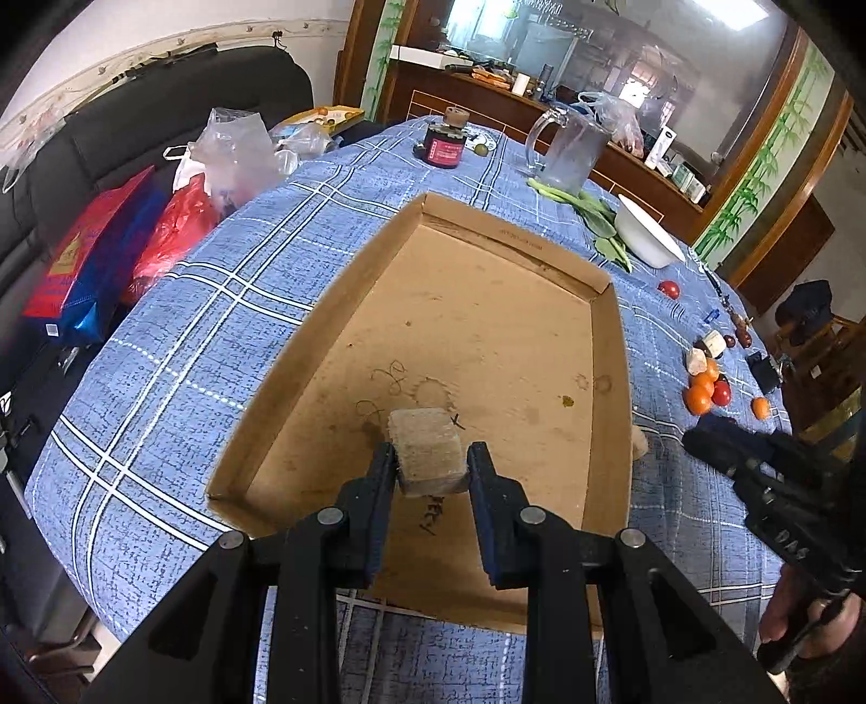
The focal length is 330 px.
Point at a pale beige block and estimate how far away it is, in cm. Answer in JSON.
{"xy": [428, 458], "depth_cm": 10.7}
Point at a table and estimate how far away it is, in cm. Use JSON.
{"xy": [179, 325], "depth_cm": 17.5}
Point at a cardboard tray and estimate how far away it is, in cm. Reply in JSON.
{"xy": [282, 379], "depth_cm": 16.1}
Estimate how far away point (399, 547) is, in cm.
15.2
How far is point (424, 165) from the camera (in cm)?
39.8
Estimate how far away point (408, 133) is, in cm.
45.2
